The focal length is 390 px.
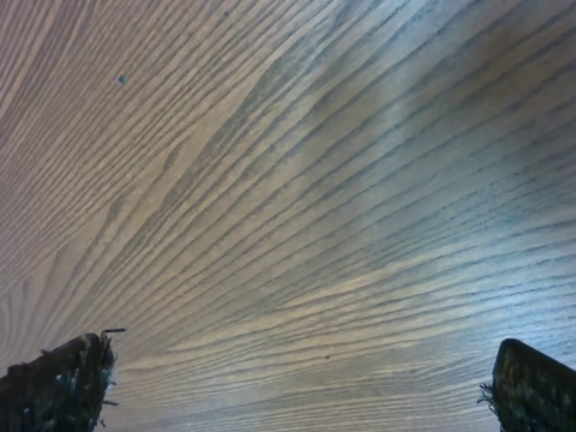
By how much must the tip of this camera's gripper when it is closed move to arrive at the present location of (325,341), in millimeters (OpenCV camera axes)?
(21, 48, 161)

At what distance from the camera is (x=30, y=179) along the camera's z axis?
0.993ft

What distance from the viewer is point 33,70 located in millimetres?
249

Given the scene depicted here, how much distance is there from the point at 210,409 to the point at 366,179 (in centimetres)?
27.6

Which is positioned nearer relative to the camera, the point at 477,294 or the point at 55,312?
the point at 477,294

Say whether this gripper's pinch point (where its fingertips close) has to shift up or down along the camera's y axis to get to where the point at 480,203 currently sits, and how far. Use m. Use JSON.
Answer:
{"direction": "up", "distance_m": 0.040}

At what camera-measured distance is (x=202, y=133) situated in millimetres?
220

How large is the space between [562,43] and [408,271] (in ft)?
0.401

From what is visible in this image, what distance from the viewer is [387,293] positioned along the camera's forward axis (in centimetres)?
21.9

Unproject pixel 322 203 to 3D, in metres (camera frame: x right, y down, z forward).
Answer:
(0.019, -0.007, 0.209)

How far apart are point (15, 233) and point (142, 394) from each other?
0.193m

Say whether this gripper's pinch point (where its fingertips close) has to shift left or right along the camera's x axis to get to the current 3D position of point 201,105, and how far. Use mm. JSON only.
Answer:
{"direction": "left", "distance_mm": 51}

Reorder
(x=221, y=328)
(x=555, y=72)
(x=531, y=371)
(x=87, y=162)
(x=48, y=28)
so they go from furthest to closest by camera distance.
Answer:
1. (x=221, y=328)
2. (x=87, y=162)
3. (x=48, y=28)
4. (x=555, y=72)
5. (x=531, y=371)

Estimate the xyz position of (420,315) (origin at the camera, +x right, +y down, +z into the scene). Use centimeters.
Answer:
(7.5, 5.6, 21.6)

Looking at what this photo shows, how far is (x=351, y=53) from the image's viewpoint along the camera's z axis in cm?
16.8

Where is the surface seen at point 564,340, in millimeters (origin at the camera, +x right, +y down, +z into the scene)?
(140, 63, 188)

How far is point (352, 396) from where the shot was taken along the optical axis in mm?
271

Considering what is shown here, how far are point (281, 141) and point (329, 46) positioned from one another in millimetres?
52

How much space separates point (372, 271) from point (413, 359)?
6.5 centimetres

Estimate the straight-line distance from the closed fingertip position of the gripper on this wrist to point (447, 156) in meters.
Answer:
0.119

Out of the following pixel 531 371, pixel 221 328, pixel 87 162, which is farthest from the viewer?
pixel 221 328

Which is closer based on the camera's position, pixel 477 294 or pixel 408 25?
pixel 408 25

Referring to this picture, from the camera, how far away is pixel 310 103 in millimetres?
186

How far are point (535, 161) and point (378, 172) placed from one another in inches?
2.64

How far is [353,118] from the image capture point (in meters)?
0.181

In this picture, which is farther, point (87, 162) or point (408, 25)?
point (87, 162)

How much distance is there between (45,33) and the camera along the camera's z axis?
23.2 centimetres
